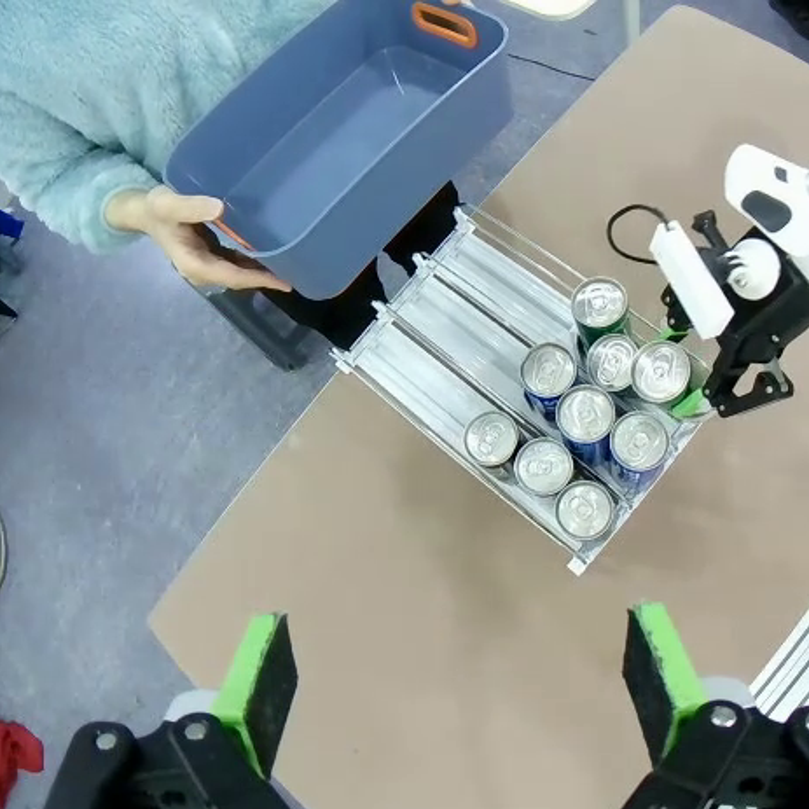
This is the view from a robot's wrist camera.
Which would be the incorrect pick if the instruction was 'take the one on the right in this view', the green can at x=600, y=304 or the grey stool at x=235, y=304?
Options: the grey stool | the green can
=> the grey stool
A list sorted from nearest to farthest from the camera puts the green can at x=600, y=304 before the grey stool at x=235, y=304. Is that order correct or wrong?
Options: wrong | correct
=> correct
From the camera's viewpoint, on which side of the grey stool at x=235, y=304 is the green can at x=600, y=304 not located: right or left?
Options: left | right
=> left
If a second camera were placed far out along the first camera's view direction, facing back at it, which object would it see as more distant, the green can at x=600, y=304 or the grey stool at x=235, y=304?
Options: the green can | the grey stool
=> the green can
